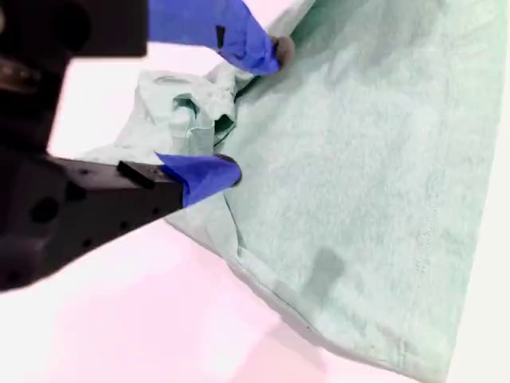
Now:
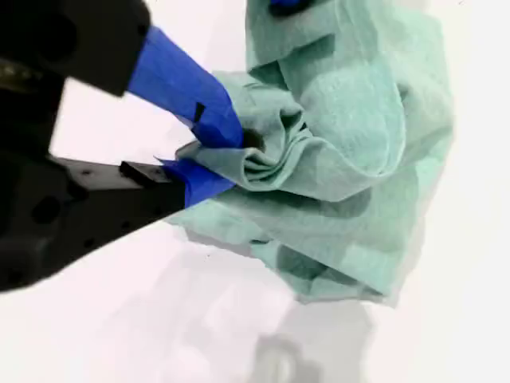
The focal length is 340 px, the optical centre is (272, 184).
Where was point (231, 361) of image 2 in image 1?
[167, 328]
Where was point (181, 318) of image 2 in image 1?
[134, 287]
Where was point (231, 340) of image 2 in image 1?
[174, 308]
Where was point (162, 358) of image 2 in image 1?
[102, 324]
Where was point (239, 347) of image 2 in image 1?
[179, 315]
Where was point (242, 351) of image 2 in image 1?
[181, 319]
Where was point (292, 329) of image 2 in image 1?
[233, 301]
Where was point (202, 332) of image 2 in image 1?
[150, 300]
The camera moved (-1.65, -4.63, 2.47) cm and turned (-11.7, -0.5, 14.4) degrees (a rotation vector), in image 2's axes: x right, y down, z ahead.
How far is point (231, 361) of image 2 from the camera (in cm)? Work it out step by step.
Same point in image 1: (167, 328)
Lens distortion: too large to triangulate
Estimated depth ≈ 19.2 cm
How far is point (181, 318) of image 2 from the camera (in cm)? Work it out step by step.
Same point in image 1: (134, 287)
Lens distortion: too large to triangulate
Estimated depth ≈ 22.1 cm
